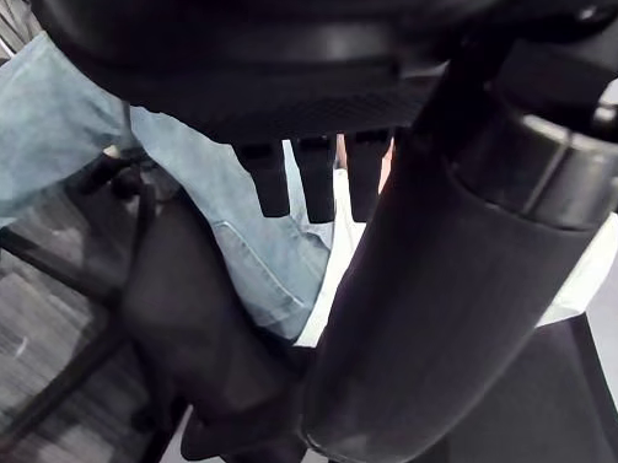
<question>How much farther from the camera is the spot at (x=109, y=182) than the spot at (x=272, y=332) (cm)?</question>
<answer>37.7</answer>
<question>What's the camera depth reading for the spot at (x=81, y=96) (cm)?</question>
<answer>43.1</answer>
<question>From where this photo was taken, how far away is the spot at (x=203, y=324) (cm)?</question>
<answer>43.6</answer>
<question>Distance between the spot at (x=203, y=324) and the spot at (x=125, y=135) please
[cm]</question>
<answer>24.4</answer>
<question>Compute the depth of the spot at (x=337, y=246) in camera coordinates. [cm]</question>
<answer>47.8</answer>
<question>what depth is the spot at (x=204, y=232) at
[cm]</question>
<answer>47.9</answer>
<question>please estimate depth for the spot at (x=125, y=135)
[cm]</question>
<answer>47.5</answer>
